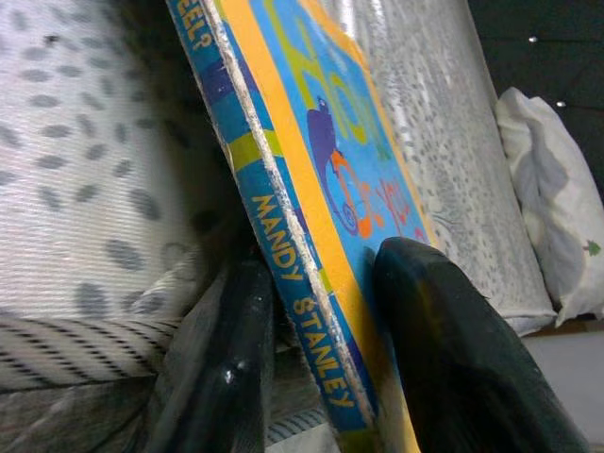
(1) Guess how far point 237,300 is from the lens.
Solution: about 2.6 inches
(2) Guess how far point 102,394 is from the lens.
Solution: about 2.8 inches
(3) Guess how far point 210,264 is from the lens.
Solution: about 3.9 inches
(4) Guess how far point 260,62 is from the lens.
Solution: about 3.7 inches
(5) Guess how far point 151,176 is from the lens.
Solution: about 3.7 inches
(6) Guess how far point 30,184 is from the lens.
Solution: about 2.9 inches
